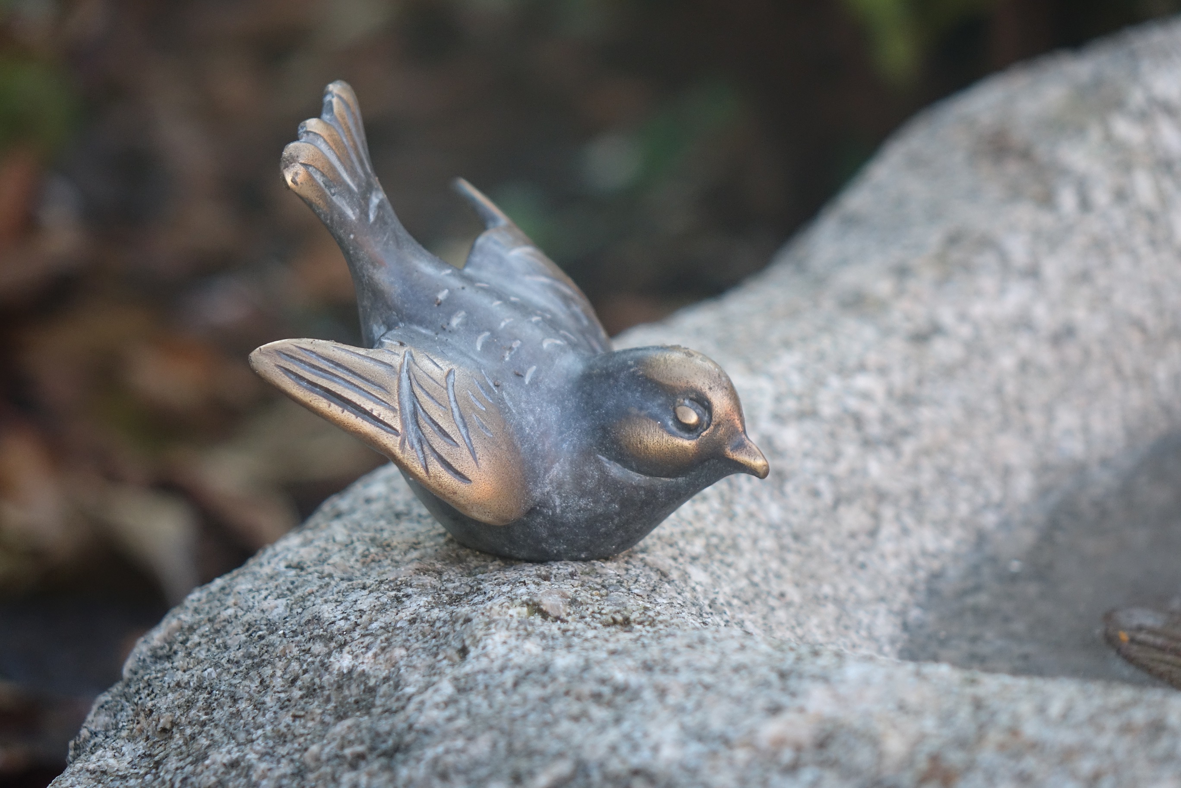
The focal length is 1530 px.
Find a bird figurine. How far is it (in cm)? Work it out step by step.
Location: (498, 376)
Edge pixels: (282, 170), (672, 510)
Span in the image = sqrt((672 - 282)**2 + (510 - 170)**2) = 517 px
Actual span ~ 9.5 cm
Distance from the camera = focal length * actual span / span in the image = 1530 * 9.5 / 517 = 28.1 cm
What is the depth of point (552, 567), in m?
0.288
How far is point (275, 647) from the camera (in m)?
0.285
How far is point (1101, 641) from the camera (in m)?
0.305
